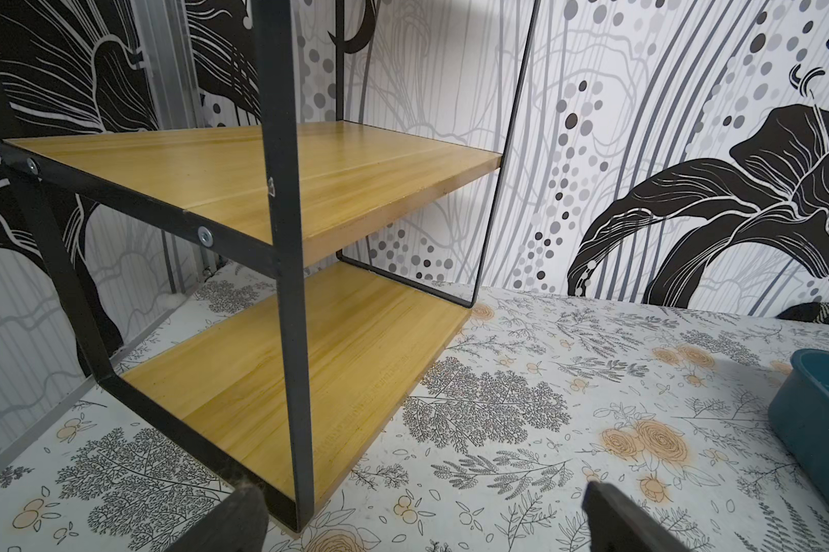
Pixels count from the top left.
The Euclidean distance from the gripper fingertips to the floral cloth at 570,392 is 28.1 centimeters.
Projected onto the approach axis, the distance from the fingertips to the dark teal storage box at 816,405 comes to 15.1 centimeters.
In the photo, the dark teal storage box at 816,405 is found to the right of the gripper.
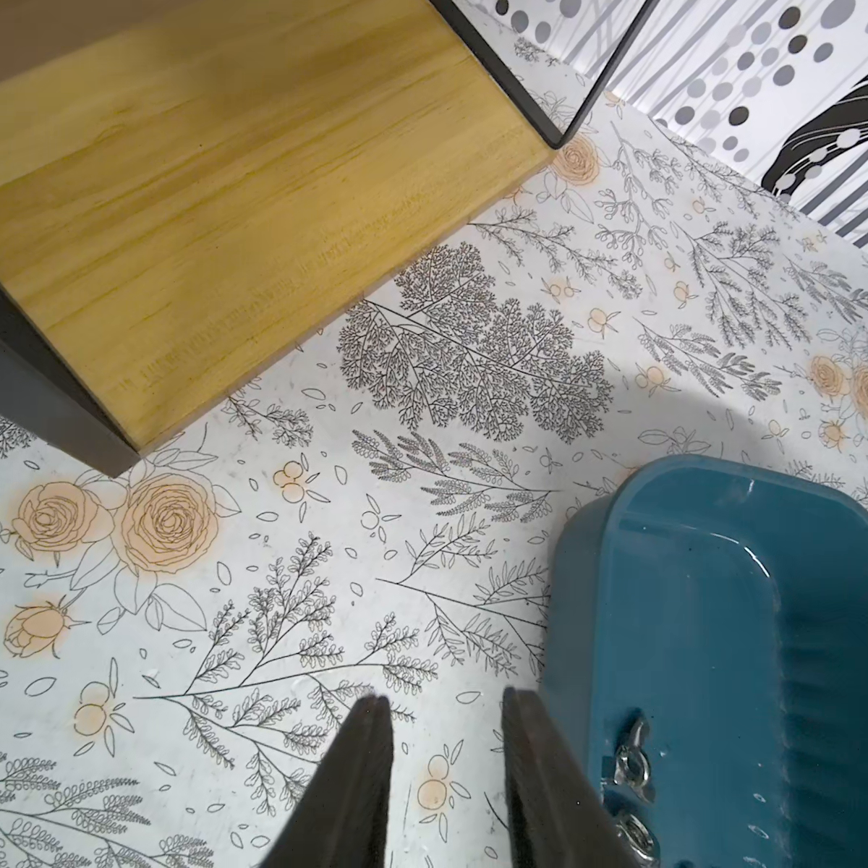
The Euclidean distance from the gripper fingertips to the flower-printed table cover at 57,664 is 17.0 centimeters.
